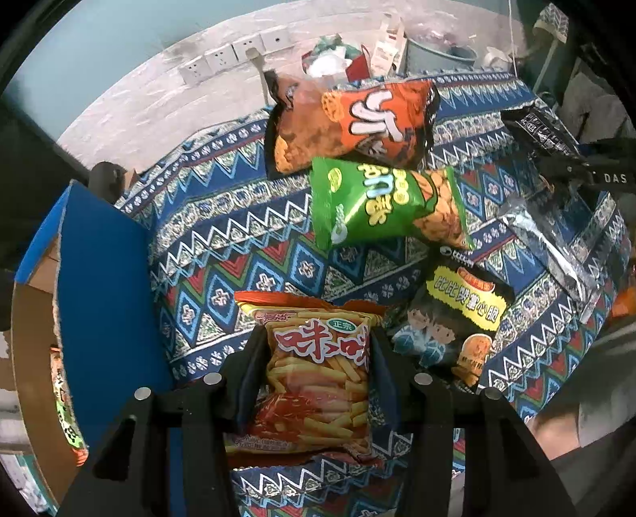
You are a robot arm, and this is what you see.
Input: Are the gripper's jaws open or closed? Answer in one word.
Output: Open
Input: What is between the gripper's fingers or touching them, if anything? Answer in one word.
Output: Bag
Input: Work out which of the spot at pixel (x=198, y=224) and the orange bag near (x=353, y=125) is closer to the camera.
Output: The orange bag near (x=353, y=125).
Input: Tell me how far into the scene the patterned tablecloth near (x=237, y=237) sits, measured from the camera.
Output: 0.198 metres.
Input: Estimate depth: the green bag near (x=381, y=202).
Output: 0.156 metres.
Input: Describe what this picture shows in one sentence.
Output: A robot gripper reaches over a table with a blue patterned cloth, where several colourful snack bags lie beside an open cardboard box with a blue outside.
